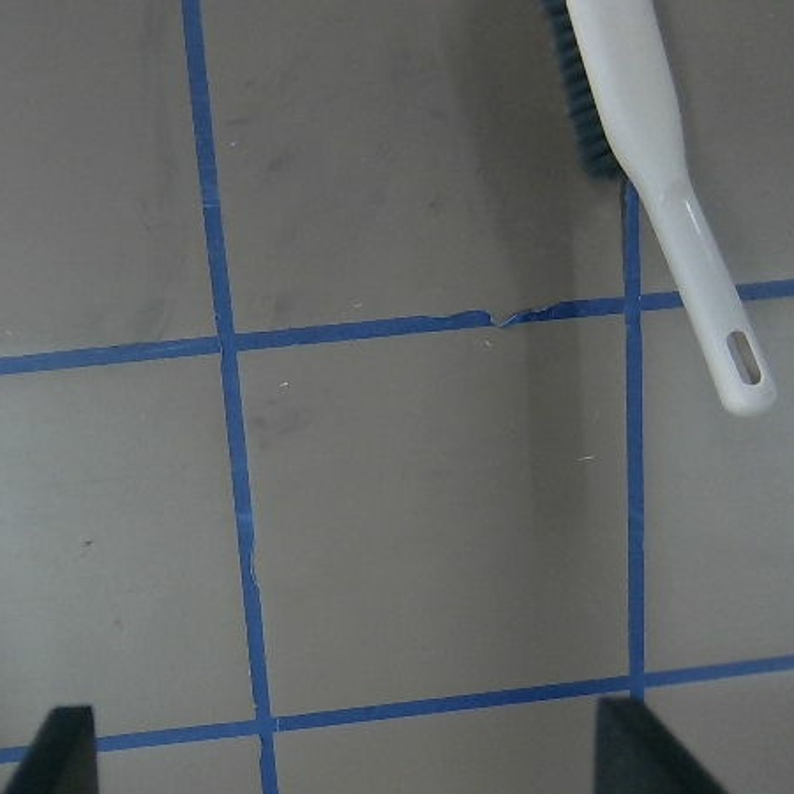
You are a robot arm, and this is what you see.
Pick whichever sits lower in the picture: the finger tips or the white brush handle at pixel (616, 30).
The finger tips.
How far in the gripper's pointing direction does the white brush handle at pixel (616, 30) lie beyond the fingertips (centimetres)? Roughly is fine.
26 centimetres.
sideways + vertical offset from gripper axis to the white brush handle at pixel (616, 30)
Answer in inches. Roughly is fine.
Right: 6 inches; up: 9 inches.
